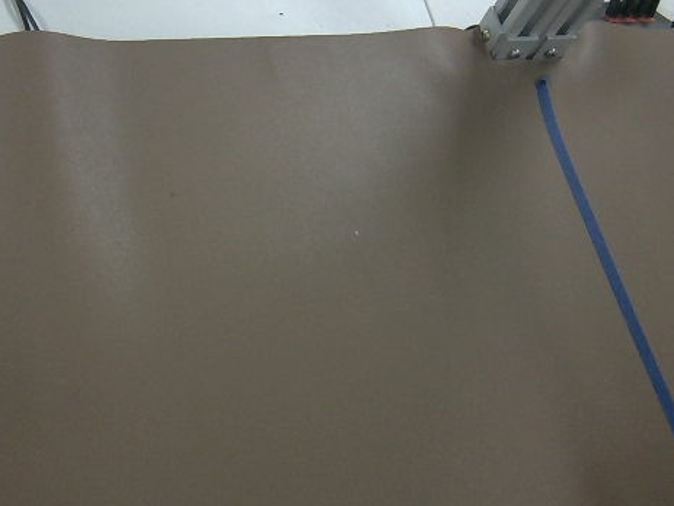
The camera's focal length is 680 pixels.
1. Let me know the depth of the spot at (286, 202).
0.419 metres
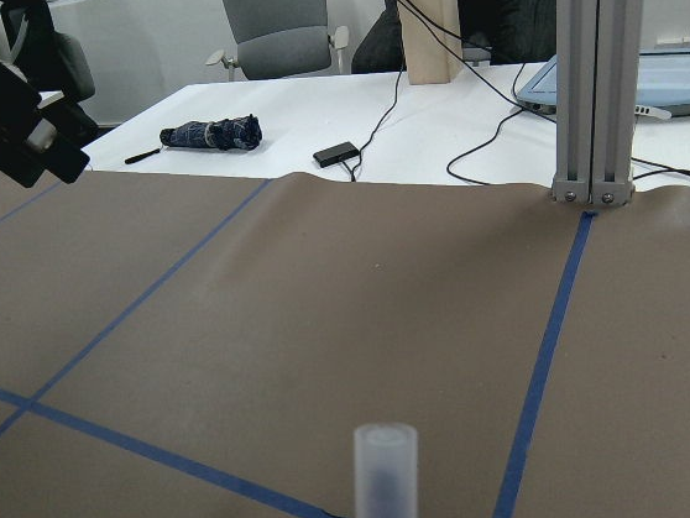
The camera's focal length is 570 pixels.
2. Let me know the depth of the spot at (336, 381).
0.438 metres
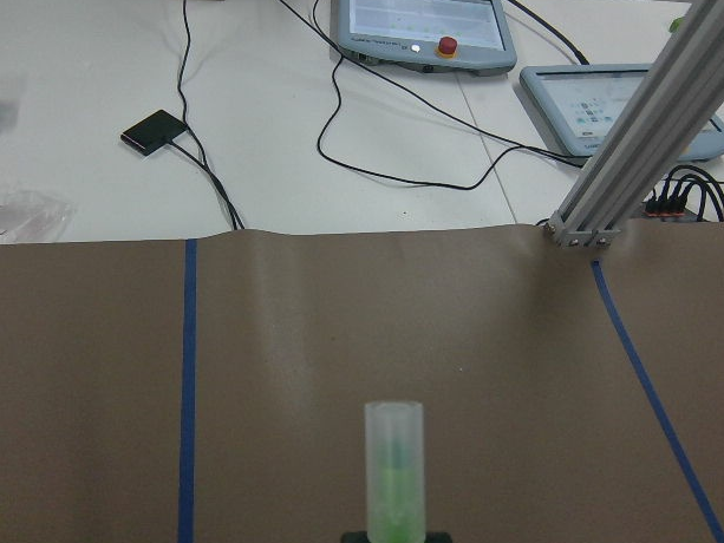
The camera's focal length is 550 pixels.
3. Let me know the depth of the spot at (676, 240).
0.609 metres
